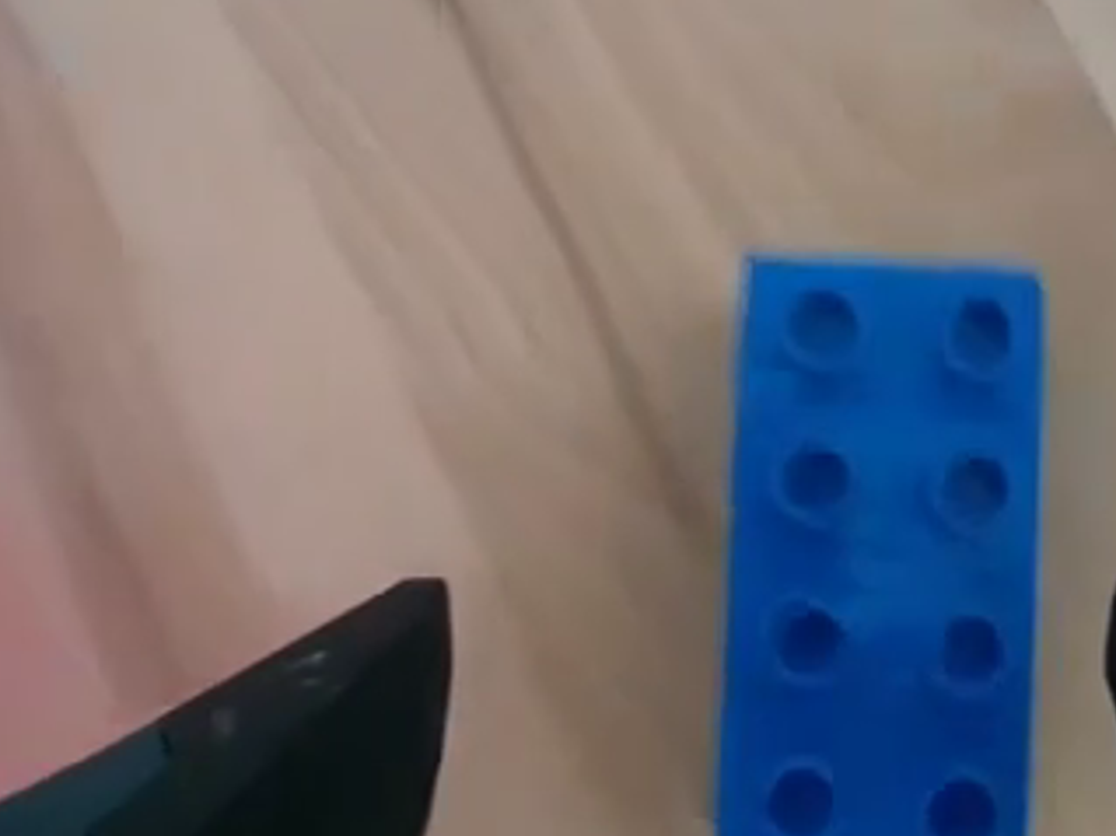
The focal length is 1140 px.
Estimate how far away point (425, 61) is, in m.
0.14
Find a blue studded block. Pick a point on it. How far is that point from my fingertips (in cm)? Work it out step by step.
Where the fingertips would meet: pixel (778, 649), depth ~ 11.0 cm
Blue studded block: pixel (876, 554), depth ~ 11.5 cm
Forward = object depth - fingertip depth = 11.5 - 11.0 = 0.5 cm
Right of the fingertips ~ 1.0 cm
Down from the fingertips ~ -0.9 cm
Distance = sqrt(forward**2 + right**2 + down**2) = sqrt(0.5**2 + 1.0**2 + (-0.9)**2) = 1.4 cm
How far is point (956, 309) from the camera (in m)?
0.12
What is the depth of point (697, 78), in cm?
14.4
